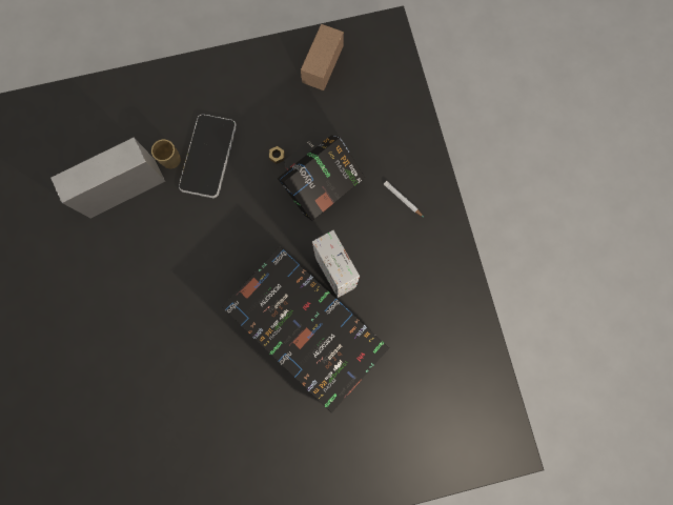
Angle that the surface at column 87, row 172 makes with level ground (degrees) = 0
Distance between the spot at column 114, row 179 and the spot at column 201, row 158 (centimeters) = 16
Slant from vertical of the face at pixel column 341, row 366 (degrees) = 90
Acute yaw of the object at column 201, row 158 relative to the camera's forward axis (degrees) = 11
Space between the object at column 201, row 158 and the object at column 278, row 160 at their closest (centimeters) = 7
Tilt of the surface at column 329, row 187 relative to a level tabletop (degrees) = 37
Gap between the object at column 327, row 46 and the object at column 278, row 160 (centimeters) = 14
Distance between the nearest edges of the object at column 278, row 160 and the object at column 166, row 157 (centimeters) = 16
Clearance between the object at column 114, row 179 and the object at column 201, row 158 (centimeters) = 3
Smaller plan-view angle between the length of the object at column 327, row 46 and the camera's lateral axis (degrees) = 68
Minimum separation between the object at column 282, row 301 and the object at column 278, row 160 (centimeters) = 17
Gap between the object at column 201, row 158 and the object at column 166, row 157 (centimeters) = 1
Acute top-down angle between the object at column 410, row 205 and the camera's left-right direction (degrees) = 44
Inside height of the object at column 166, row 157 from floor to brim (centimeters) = 4
